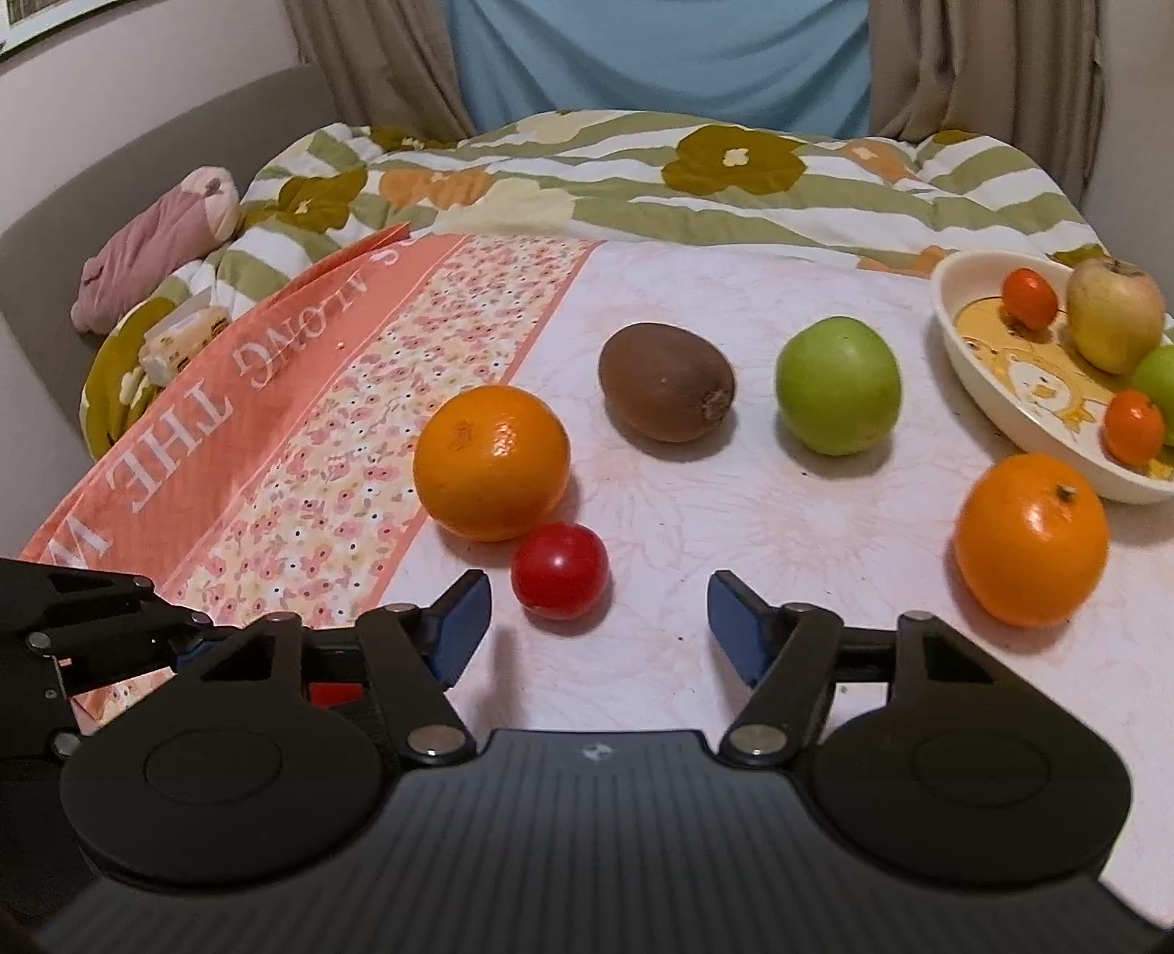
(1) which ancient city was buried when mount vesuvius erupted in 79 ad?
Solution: pompeii
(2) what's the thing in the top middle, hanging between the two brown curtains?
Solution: a blue cloth
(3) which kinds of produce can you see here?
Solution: oranges, a kiwi, apples and small tomatoes
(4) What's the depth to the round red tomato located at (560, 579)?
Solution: 16.6 cm, roughly.
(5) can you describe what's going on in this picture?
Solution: a black gripper is reaching over a pink and white cloth with several pieces of fruit spread out on it. there's a bowl with more fruit off to the right. behind that is a bed cover with stripes and flowers, with curtains at the back.
